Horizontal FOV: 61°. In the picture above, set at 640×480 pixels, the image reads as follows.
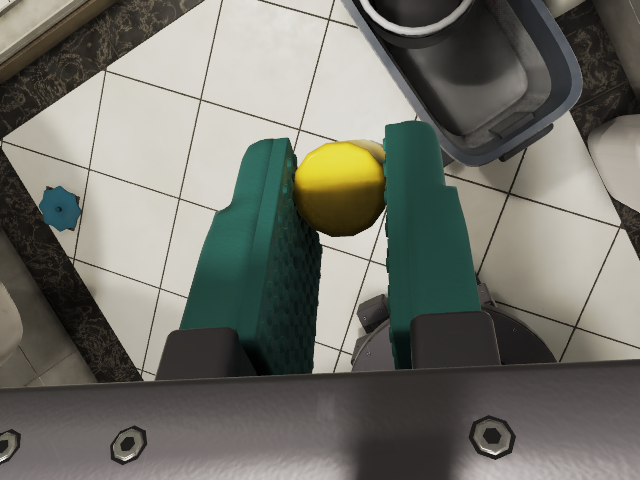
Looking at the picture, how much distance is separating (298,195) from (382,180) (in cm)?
1.8

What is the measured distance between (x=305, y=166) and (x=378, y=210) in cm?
1.8

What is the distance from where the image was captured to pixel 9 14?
124.2cm

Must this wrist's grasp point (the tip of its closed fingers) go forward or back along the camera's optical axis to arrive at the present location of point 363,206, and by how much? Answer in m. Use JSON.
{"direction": "back", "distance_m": 0.017}

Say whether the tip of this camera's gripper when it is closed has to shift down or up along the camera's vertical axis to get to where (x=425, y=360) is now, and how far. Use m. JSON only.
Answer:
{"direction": "down", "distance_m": 0.027}

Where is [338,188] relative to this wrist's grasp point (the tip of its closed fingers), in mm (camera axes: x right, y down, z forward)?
(-3, 0, -17)

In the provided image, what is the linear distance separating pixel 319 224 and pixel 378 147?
36mm

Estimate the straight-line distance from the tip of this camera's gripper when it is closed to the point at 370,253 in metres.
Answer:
1.182

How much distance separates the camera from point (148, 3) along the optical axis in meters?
1.264

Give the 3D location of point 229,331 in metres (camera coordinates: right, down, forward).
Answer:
(-0.014, 0.014, 0.083)

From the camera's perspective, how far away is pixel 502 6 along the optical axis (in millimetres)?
1044

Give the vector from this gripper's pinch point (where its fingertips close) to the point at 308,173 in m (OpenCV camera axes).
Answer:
(-0.010, -0.003, -0.017)

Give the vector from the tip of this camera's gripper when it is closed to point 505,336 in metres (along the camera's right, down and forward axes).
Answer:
(0.349, 0.196, 0.919)

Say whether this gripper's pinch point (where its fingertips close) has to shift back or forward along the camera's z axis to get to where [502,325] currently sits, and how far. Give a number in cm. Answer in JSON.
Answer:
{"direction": "forward", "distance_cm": 91.5}

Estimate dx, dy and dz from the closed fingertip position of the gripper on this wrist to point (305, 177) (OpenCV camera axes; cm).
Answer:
(-1.0, -0.2, -1.7)

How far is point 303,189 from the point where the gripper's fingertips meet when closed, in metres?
0.019

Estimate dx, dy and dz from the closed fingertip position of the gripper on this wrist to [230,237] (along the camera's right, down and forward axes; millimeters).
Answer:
(-23, 11, -32)

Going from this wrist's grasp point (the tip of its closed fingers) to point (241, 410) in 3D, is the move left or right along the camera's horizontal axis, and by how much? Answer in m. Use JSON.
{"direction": "left", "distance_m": 0.017}

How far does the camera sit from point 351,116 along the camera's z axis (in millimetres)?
1242

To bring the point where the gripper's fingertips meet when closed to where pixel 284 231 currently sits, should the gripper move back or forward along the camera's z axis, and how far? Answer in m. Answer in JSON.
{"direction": "back", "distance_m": 0.024}
